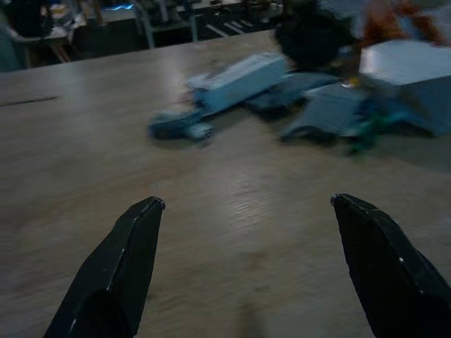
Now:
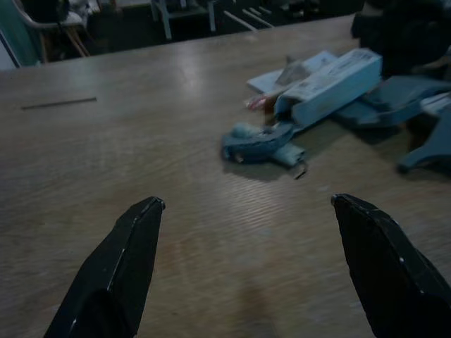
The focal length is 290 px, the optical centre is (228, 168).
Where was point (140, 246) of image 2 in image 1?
on the gripper
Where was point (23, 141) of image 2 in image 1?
out of view
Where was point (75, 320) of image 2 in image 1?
on the gripper
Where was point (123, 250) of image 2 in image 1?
on the gripper
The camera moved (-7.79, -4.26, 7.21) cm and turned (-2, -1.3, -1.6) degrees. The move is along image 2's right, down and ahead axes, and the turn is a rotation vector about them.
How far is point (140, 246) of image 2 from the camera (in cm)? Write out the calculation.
Match in image 1: it moves with the camera, so can't triangulate
Estimated depth ≈ 8.1 cm
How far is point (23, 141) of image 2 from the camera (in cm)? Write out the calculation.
Match in image 1: out of view, so can't triangulate
Estimated depth ≈ 31.4 cm
